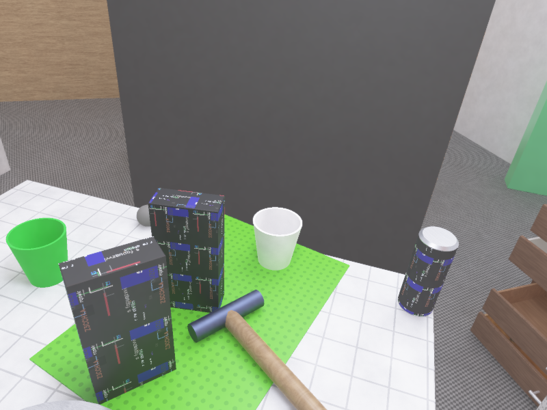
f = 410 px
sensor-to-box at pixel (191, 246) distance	21 inches
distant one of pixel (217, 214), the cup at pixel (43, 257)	the cup at pixel (43, 257)
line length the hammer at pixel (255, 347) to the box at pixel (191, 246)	6 inches
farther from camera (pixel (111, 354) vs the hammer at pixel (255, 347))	the hammer at pixel (255, 347)
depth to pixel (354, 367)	21 inches
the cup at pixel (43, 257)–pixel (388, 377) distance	19 inches
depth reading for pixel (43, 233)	25 inches
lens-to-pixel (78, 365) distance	20 inches
